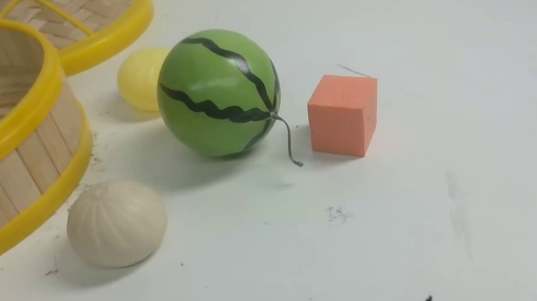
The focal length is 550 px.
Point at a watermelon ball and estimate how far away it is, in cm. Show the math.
Location: (218, 82)
Edges: (201, 31), (235, 154)
Span in pixels = sqrt((235 - 201)^2 + (154 - 31)^2) = 128 px
Real span: about 7.6 cm
Depth = focal length * real span / span in pixels = 550 * 7.6 / 128 = 32.7 cm
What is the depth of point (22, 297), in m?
0.31
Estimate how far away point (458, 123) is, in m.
0.36
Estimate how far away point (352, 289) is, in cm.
28.0
